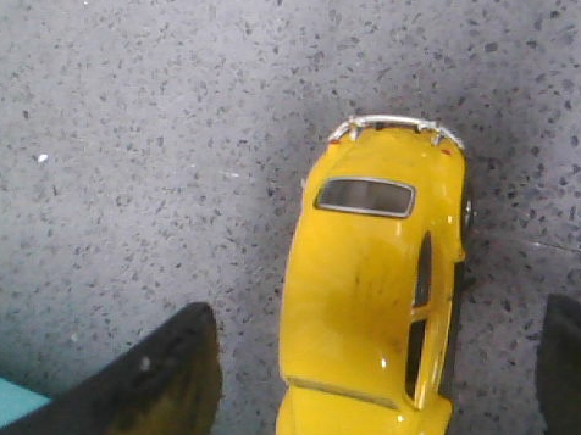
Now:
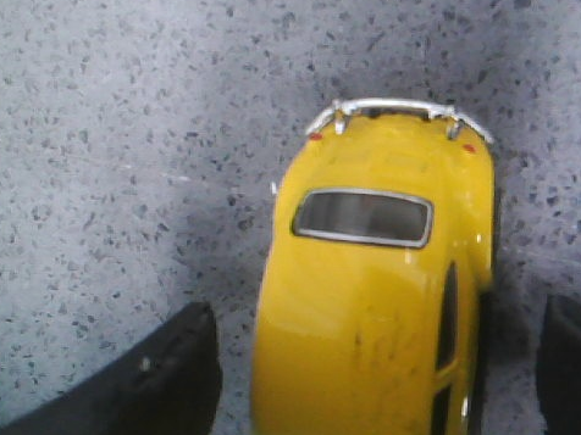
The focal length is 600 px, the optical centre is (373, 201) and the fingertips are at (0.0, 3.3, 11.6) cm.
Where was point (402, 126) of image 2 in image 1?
[399, 135]
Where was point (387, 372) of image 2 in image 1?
[377, 302]
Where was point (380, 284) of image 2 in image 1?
[374, 242]
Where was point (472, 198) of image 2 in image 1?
[447, 188]
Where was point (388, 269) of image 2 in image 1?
[380, 232]
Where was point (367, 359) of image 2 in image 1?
[363, 293]
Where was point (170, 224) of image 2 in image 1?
[222, 210]
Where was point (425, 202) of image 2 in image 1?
[410, 187]
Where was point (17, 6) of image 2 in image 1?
[114, 42]
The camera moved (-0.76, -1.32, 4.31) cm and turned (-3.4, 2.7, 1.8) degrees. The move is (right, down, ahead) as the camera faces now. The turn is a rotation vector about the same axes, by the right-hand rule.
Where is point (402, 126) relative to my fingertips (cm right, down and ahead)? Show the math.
Match in image 1: (399, 135)
Lens distortion: small
With the camera's turn undone = (399, 135) rotated by (3.4, -2.7, -1.8) degrees = (368, 98)
Parallax in x = 368 − 402 = -34 px
Pixels from centre = 368 − 373 = -5 px
Depth = (focal length × move right − pixels from centre × move ahead) / parallax = (600 × (-0.76) − (-5) × 4.31) / (-34) = (-456 − (-21.55)) / (-34) = -434.45 / (-34) = 12.8 cm
Right of the camera = (x − centre x) × depth / focal length = (402 − 373) × 12.8 / 600 = 0.6 cm
Down from the camera = (y − centre y) × depth / focal length = (126 − 201) × 12.8 / 600 = -1.6 cm
From the fingertips = (right, down, depth) − fingertips = (0.6, -1.6, 12.8) − (0.0, 3.3, 11.6) = (0.6, -4.9, 1.2) cm
Would the fingertips close on that exact spot? no
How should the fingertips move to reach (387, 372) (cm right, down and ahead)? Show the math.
Match in image 1: (377, 302)
Lens distortion: small
With the camera's turn undone = (377, 302) rotated by (3.4, -2.7, -1.8) degrees = (351, 266)
Parallax in y = 266 − 372 = -106 px
Pixels from centre = 266 − 201 = 65 px
Depth = (focal length × move down − pixels from centre × move ahead) / parallax = (600 × (-1.32) − 65 × 4.31) / (-106) = (-792 − 280.15) / (-106) = -1072.15 / (-106) = 10.1 cm
Right of the camera = (x − centre x) × depth / focal length = (387 − 373) × 10.1 / 600 = 0.2 cm
Down from the camera = (y − centre y) × depth / focal length = (372 − 201) × 10.1 / 600 = 2.9 cm
From the fingertips = (right, down, depth) − fingertips = (0.2, 2.9, 10.1) − (0.0, 3.3, 11.6) = (0.2, -0.4, -1.5) cm
Would the fingertips close on that exact spot? yes
